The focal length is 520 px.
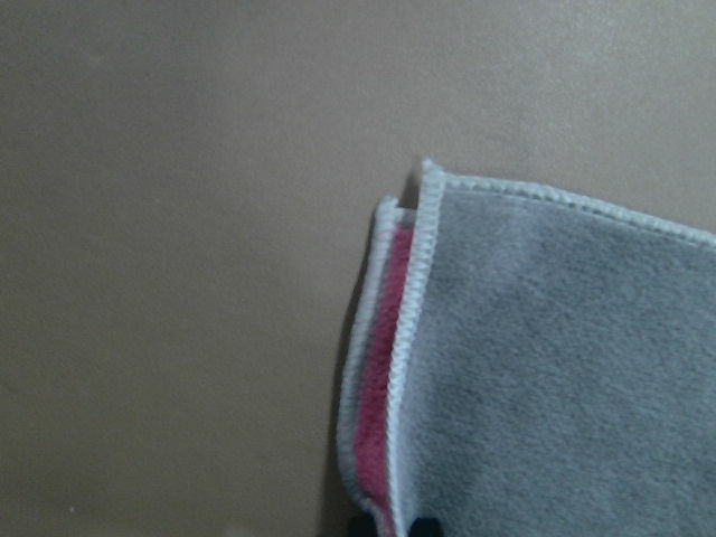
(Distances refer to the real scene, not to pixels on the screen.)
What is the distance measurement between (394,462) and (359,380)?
0.025m

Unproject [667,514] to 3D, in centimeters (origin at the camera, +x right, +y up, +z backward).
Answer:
(9.8, -7.7, -16.5)

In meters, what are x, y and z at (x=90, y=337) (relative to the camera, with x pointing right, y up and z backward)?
(-0.075, -0.018, -0.145)

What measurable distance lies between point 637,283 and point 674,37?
0.083 m

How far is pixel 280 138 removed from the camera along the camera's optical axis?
0.154 m

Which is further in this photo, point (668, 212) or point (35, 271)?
point (668, 212)

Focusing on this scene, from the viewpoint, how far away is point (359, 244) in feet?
0.512

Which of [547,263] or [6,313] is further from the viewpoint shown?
[547,263]

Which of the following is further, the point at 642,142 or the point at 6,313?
the point at 642,142

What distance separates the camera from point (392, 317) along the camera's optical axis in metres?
0.156

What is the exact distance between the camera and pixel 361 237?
15.6cm

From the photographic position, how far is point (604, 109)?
0.168 meters

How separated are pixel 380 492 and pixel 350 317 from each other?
52 millimetres

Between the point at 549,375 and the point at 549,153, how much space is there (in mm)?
70

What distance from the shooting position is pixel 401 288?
15.7cm

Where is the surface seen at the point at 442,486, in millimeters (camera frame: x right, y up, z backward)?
(25, -63, -154)

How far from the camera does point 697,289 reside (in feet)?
0.558

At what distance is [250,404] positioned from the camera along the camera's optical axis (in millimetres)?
150

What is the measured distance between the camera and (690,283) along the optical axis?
17.0cm

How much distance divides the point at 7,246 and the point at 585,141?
0.571 feet
